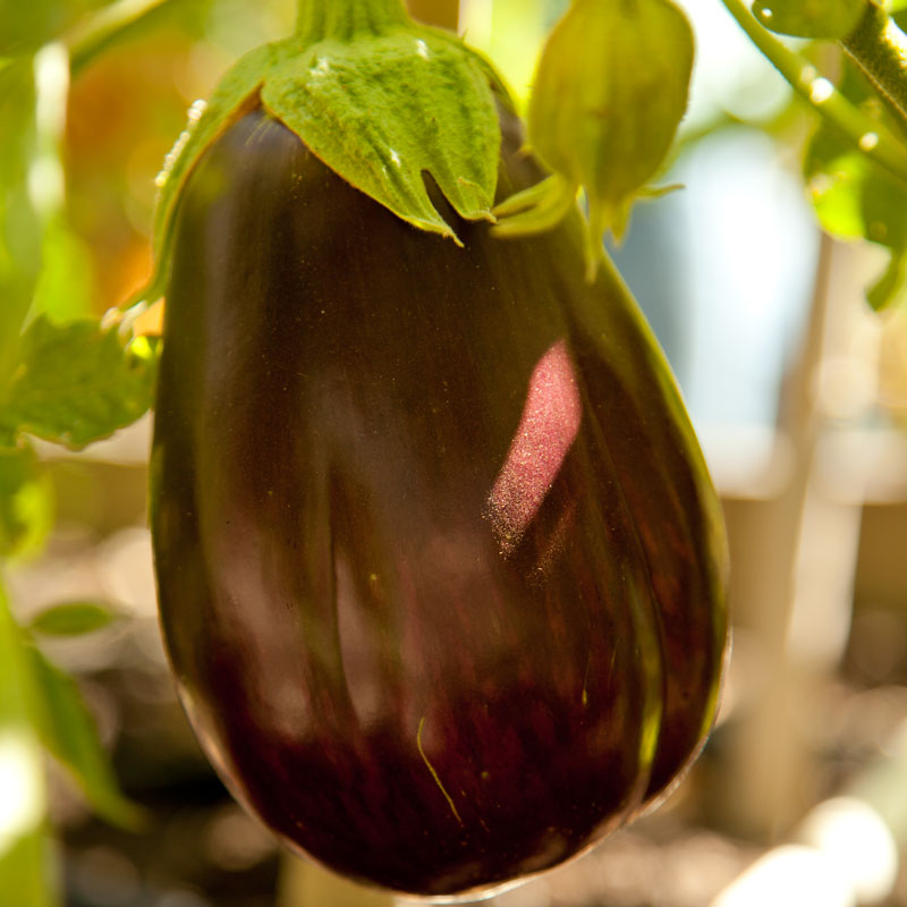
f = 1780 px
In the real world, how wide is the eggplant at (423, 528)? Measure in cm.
10.1cm, roughly.
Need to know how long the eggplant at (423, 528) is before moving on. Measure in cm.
14.7cm or so.
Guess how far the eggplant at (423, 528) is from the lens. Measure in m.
The eggplant at (423, 528) sits about 0.313m away.
